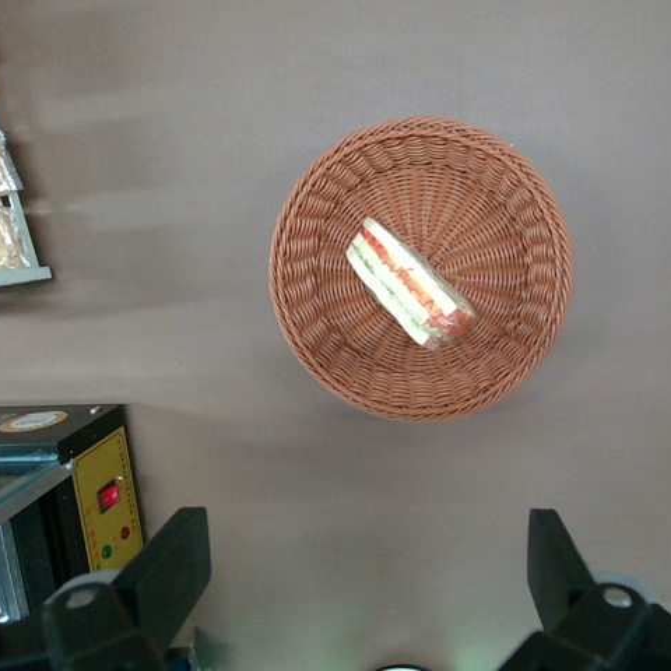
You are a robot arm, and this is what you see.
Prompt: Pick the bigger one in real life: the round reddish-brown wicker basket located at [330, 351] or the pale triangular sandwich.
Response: round reddish-brown wicker basket

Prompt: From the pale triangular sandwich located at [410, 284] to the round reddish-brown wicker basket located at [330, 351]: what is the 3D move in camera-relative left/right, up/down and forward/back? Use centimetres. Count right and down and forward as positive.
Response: [-8.4, 6.1, 8.9]

